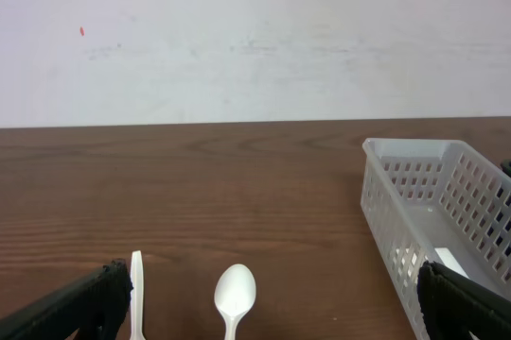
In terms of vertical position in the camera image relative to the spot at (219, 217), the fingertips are further down.
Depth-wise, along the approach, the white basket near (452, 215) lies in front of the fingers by 23.2 cm.
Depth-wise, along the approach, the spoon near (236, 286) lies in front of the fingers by 13.7 cm.
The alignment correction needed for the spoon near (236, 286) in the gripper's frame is 3.2 cm left and 15.0 cm down.
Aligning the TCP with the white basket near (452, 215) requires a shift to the right.
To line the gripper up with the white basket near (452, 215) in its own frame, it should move 21.6 cm right and 13.7 cm down.
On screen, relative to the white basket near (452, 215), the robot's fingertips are lower.
